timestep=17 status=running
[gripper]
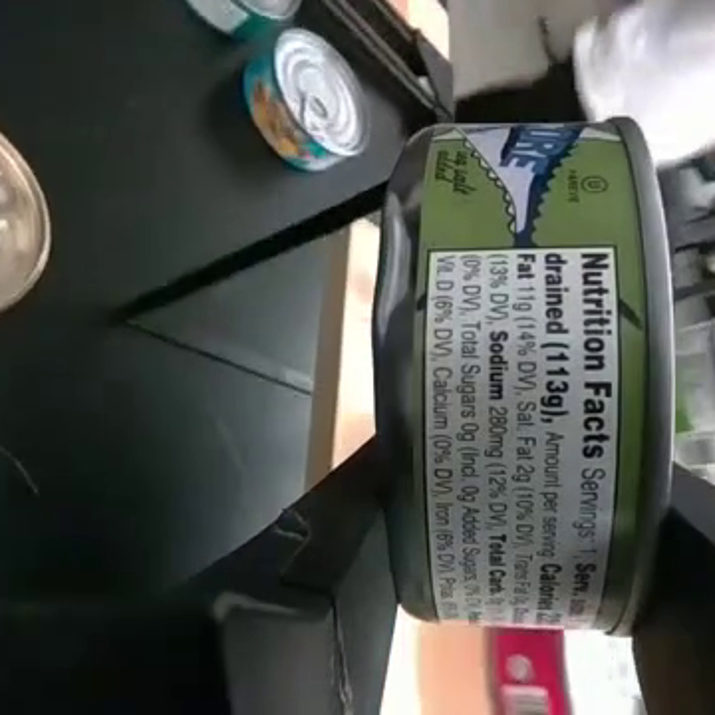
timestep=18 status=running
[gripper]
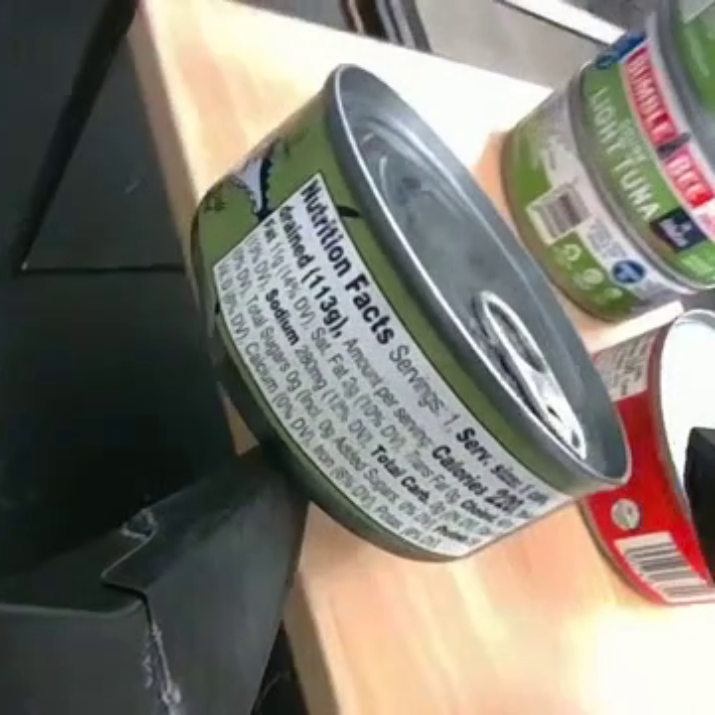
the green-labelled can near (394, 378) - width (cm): 6.9
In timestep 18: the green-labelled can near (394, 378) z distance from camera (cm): 8.4
